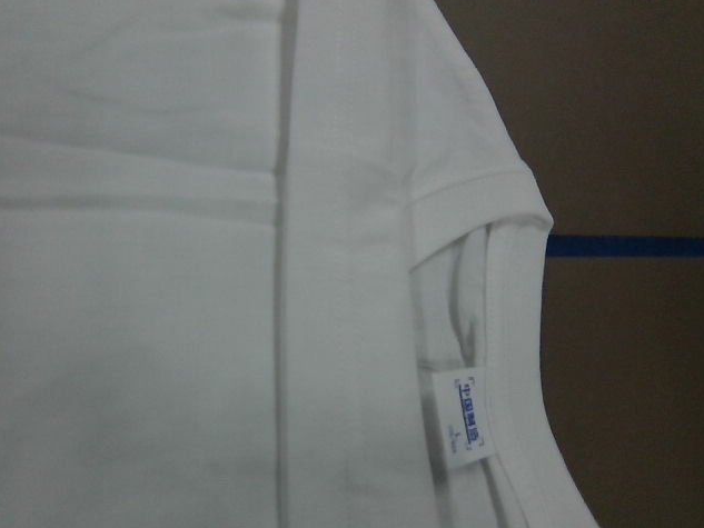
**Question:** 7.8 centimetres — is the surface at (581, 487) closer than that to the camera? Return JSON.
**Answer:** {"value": false}

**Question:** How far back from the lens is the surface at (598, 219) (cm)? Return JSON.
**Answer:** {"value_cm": 23.1}

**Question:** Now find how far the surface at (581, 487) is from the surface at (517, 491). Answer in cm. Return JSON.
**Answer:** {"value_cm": 3.2}

